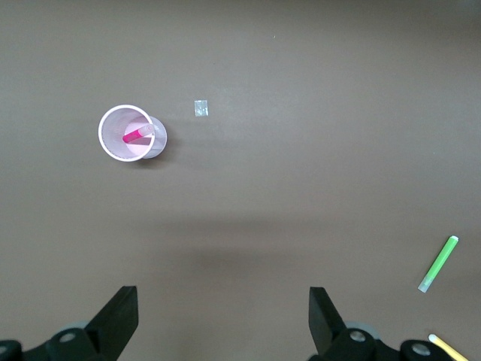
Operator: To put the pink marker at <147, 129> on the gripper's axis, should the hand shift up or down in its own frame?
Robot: Up.
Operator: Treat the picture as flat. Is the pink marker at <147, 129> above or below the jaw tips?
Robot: Above.
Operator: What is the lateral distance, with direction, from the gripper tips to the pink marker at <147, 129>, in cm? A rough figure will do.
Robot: Left: 14 cm.
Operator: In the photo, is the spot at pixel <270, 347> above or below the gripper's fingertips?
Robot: Below.
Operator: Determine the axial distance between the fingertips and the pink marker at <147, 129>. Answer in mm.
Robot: 303 mm.
